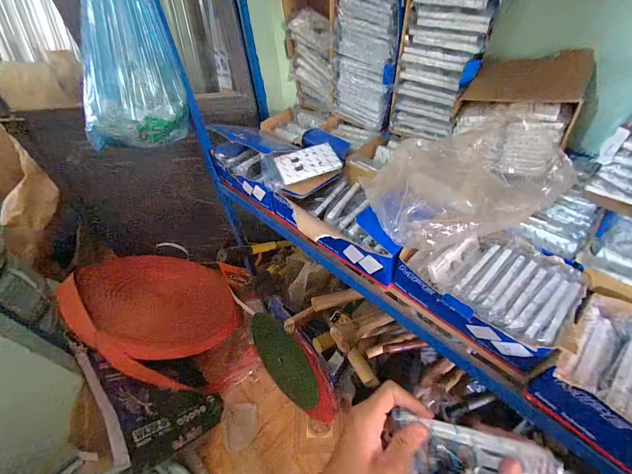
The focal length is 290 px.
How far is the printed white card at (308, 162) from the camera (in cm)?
58.8
